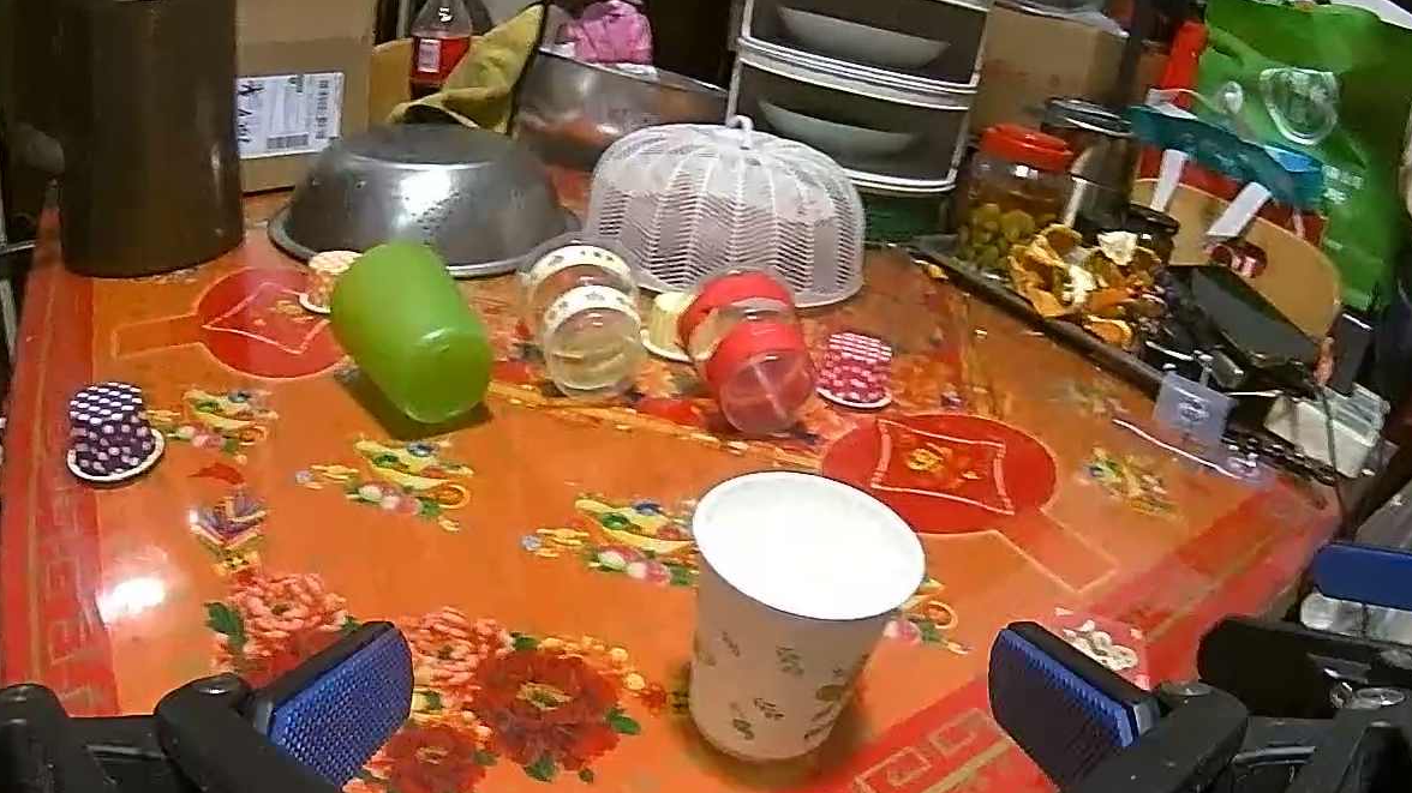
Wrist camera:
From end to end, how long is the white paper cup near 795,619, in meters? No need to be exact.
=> I'd say 0.09 meters.
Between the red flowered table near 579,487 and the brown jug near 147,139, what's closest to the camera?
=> The red flowered table.
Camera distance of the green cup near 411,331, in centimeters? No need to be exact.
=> Its depth is about 40 centimeters.
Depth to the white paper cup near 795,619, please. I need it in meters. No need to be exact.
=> Approximately 0.24 meters.
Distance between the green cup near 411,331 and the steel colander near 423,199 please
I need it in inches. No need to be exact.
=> Just about 9 inches.
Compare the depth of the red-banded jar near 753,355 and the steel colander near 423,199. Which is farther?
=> The more distant is the steel colander.
